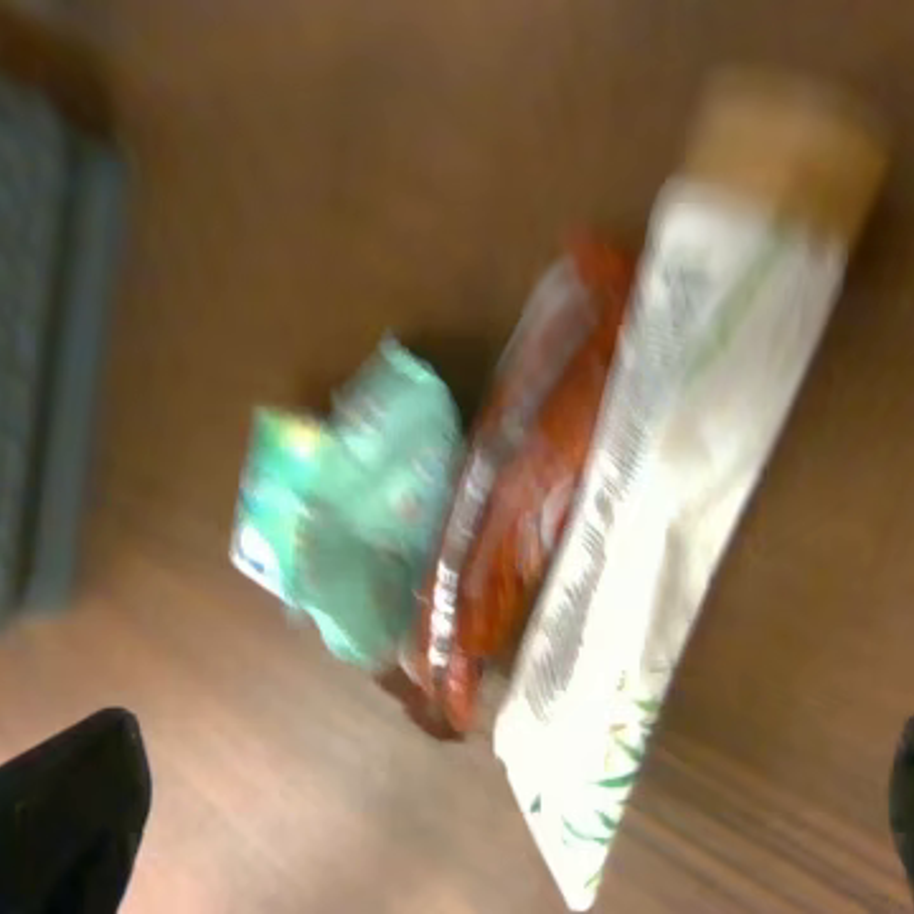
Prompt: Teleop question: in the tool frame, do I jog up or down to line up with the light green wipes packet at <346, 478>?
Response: down

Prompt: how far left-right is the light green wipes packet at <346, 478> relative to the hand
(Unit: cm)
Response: left by 6.2cm

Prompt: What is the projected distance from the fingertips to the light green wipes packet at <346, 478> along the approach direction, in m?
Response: 0.193m

